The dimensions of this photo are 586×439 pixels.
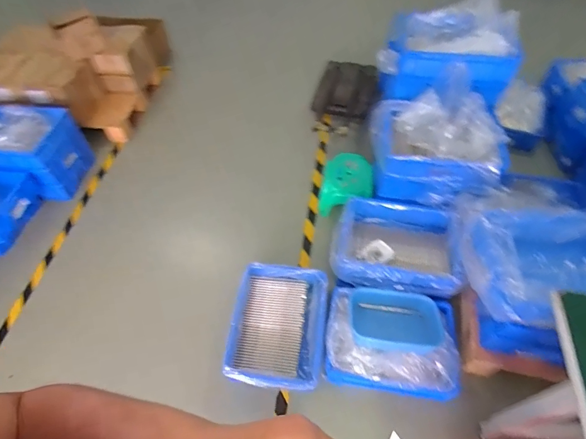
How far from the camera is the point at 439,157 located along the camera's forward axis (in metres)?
1.24

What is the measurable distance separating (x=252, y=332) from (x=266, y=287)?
0.543 ft

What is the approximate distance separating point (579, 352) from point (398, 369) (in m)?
0.60

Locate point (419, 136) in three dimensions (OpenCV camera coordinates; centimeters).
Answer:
(42.4, -27.9, 126.5)

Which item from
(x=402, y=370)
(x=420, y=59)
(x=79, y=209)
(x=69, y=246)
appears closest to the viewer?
(x=402, y=370)

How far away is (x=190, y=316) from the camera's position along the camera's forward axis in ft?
5.83

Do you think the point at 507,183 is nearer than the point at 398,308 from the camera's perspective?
No

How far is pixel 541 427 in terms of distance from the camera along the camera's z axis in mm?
948

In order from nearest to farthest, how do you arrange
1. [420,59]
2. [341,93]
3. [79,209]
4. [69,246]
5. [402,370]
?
[402,370], [420,59], [79,209], [69,246], [341,93]

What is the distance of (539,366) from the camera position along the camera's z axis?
3.632 feet

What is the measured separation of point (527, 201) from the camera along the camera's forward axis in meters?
1.44

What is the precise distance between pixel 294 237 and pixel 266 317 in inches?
19.07

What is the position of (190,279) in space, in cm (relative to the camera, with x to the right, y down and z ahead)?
(-50.0, 29.5, 180.4)

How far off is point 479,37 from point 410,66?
262mm

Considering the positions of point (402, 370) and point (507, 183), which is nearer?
point (402, 370)

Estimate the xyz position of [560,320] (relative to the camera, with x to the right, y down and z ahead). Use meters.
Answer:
(0.441, 0.167, 0.623)

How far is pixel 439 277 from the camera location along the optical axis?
120.7cm

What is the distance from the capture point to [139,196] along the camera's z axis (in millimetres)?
1671

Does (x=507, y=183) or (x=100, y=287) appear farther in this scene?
(x=100, y=287)

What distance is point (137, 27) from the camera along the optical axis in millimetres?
1527

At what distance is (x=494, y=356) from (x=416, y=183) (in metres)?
0.61

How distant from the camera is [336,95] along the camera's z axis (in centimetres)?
185.5

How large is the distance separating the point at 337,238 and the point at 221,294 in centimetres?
74.0
